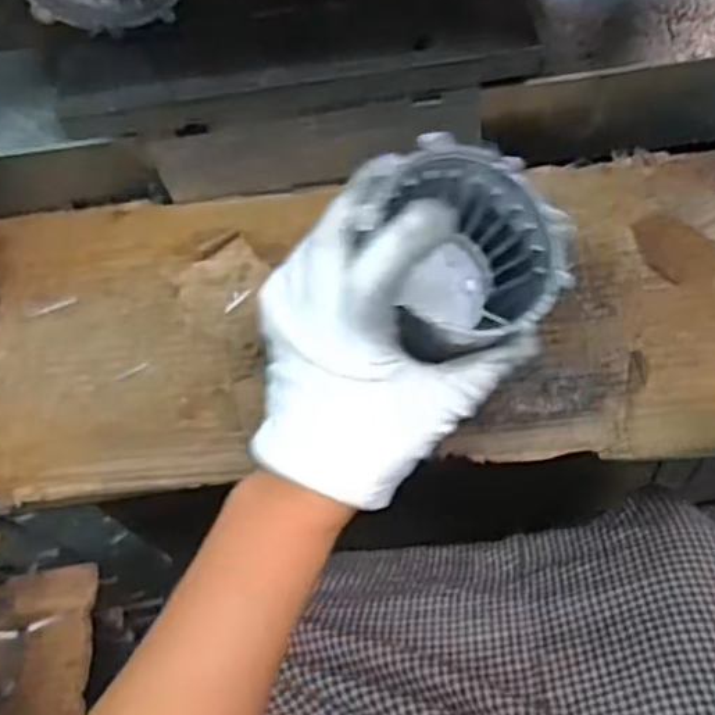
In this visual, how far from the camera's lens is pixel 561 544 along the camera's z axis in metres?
0.707

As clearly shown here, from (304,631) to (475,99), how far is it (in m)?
0.421

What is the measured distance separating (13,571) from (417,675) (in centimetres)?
30.4

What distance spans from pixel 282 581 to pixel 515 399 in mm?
178

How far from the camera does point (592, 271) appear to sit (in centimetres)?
50.4

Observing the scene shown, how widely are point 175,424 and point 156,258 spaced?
0.128 metres

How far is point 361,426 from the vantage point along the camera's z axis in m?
0.382

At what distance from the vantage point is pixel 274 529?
1.229 feet

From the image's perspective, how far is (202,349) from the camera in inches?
20.66

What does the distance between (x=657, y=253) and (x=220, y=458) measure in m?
0.294

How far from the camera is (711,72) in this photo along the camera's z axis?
1.730ft

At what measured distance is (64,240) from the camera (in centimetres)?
58.6

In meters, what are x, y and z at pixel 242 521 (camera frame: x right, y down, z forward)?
(-0.049, 0.074, 0.377)

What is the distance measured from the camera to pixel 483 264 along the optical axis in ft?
1.411

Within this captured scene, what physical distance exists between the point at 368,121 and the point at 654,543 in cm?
40.0

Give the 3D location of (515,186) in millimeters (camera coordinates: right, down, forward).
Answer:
(79, -83, 397)

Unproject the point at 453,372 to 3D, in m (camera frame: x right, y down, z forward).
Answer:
(0.047, 0.008, 0.385)

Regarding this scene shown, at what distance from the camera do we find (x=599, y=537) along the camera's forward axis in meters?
0.687
